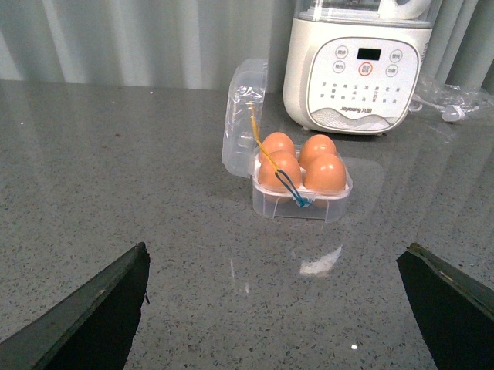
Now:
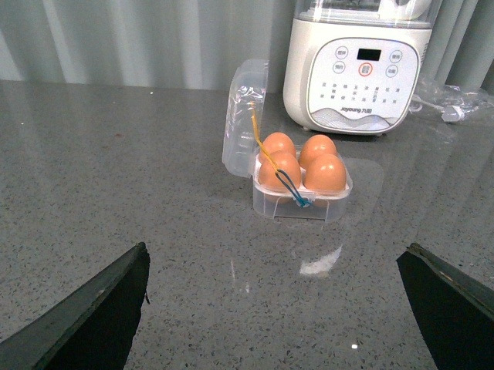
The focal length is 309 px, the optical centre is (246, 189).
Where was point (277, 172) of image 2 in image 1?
moved
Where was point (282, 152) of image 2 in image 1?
moved
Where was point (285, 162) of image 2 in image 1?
moved
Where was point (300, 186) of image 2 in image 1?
moved
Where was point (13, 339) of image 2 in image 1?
on the gripper
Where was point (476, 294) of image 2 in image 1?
on the gripper
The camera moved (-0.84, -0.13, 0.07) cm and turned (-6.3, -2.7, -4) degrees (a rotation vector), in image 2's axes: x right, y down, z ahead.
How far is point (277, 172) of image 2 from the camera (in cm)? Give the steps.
Match in image 1: it moved, so can't triangulate
Depth by eye ≈ 28.7 cm
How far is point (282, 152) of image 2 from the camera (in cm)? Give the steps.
Match in image 1: it moved, so can't triangulate
Depth by eye ≈ 30.8 cm
